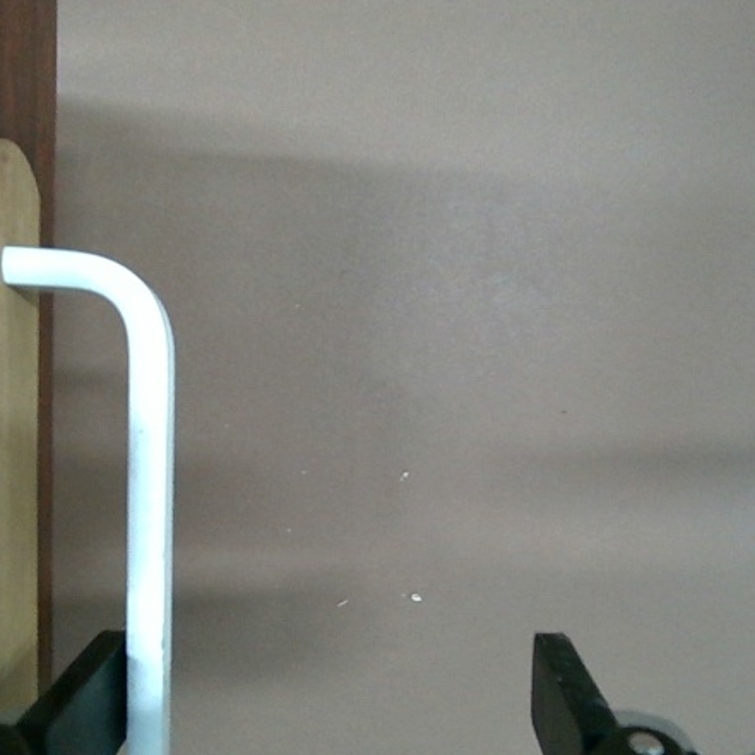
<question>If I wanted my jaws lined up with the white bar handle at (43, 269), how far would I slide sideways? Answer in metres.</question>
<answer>left: 0.056 m</answer>
